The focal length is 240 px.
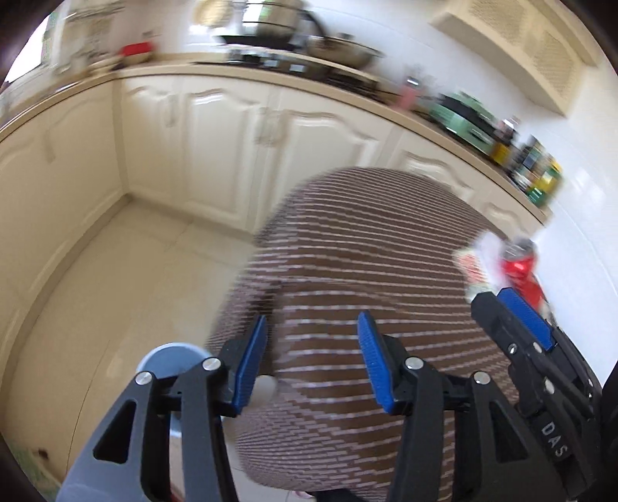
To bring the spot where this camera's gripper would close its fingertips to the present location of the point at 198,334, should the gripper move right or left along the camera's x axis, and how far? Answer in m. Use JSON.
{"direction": "left", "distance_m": 0.417}

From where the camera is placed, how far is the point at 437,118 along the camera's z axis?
0.781 metres

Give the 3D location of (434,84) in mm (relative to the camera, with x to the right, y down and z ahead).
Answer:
(626, -876, 841)

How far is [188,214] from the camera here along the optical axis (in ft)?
3.573

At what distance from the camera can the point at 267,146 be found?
0.763m

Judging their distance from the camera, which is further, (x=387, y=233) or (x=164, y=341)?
(x=164, y=341)

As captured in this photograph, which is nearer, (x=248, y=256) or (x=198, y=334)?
(x=198, y=334)

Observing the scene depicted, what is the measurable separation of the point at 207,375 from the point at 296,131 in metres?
0.784

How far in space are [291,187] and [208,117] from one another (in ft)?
1.395

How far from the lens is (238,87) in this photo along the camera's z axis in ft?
2.004

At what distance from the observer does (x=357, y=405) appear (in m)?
0.133

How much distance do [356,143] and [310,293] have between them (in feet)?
2.180

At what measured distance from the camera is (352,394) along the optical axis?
137 mm

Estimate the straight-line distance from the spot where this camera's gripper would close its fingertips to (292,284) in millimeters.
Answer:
65

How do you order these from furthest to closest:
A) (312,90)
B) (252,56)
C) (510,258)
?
(252,56), (312,90), (510,258)

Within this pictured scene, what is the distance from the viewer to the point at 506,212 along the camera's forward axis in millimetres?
703

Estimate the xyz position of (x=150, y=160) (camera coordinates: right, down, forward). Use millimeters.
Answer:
(-755, -458, 863)

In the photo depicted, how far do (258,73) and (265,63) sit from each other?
0.466ft

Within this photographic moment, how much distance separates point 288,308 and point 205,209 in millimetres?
1004

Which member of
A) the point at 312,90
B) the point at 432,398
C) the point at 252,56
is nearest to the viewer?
the point at 432,398

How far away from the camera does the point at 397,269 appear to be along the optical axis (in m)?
0.229

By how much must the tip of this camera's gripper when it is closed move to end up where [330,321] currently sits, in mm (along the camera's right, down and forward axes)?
(15, 13, 42)

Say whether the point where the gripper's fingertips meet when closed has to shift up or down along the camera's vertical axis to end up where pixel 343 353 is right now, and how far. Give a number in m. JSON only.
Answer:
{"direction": "down", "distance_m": 0.033}

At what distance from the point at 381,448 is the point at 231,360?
0.120m

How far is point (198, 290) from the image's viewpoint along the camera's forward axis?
2.967ft

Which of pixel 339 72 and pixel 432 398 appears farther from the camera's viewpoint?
pixel 339 72

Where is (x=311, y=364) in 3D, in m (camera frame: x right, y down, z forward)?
(0.001, 0.074, 0.153)
